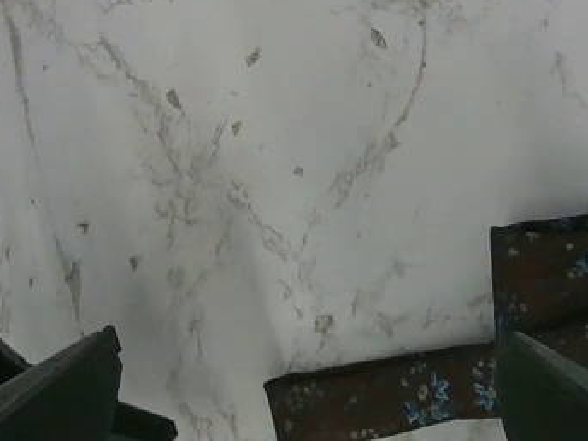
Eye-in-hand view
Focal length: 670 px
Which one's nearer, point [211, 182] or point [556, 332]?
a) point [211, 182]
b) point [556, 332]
b
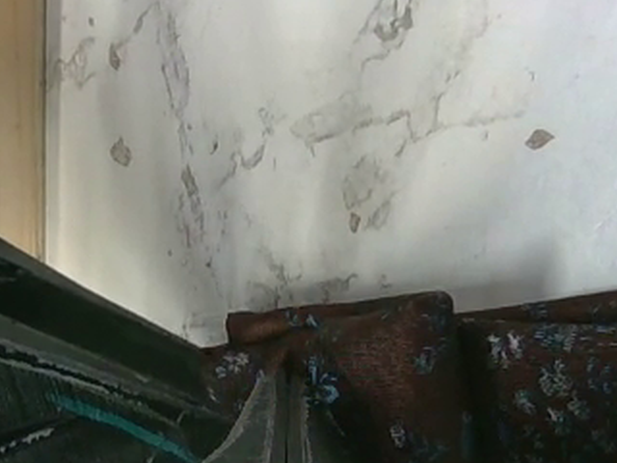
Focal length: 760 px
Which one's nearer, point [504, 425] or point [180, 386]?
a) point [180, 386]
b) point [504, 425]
b
